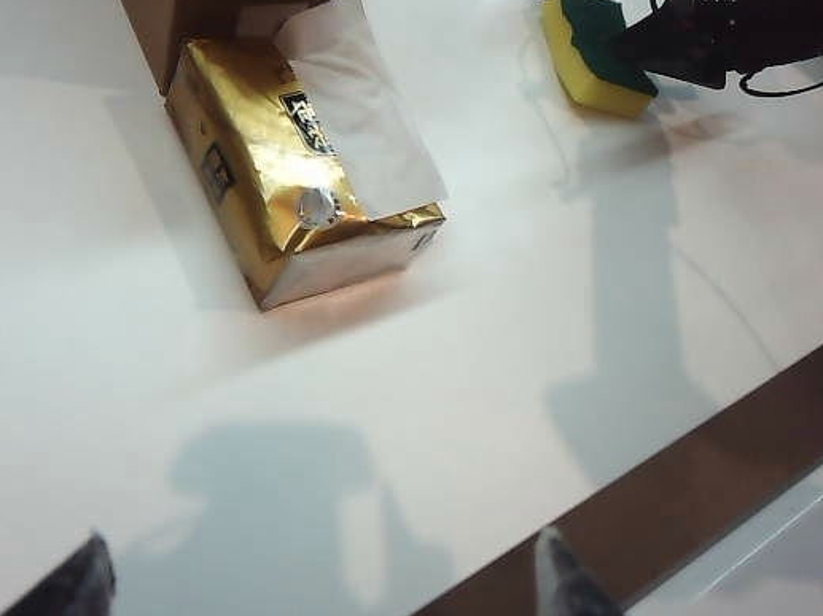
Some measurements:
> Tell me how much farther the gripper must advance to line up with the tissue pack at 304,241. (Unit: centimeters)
Approximately 24.4 cm
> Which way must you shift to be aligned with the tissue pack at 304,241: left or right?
Left
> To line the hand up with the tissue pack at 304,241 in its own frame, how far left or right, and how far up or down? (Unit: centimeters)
3.6 cm left, 7.3 cm down
